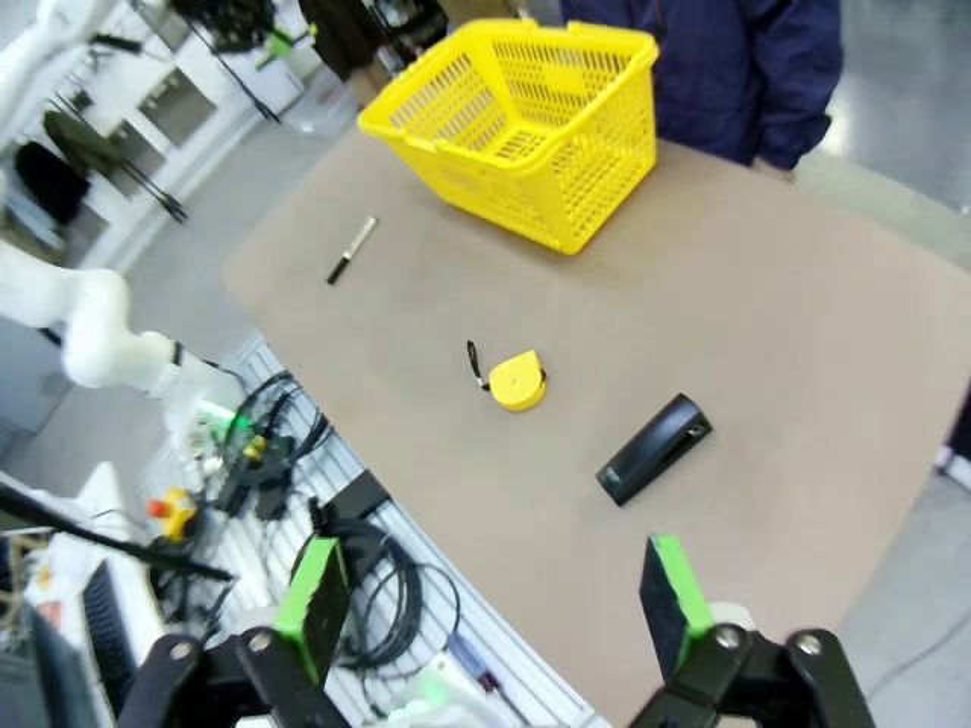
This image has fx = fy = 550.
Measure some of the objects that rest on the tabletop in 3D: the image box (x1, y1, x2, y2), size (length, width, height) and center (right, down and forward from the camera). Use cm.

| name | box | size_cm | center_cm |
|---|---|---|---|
| black stapler | [596, 394, 713, 505] | [11.0, 3.5, 5.1] | [15.7, 8.4, 48.6] |
| yellow tape measure | [467, 341, 546, 411] | [8.9, 6.5, 2.5] | [2.6, 2.2, 61.0] |

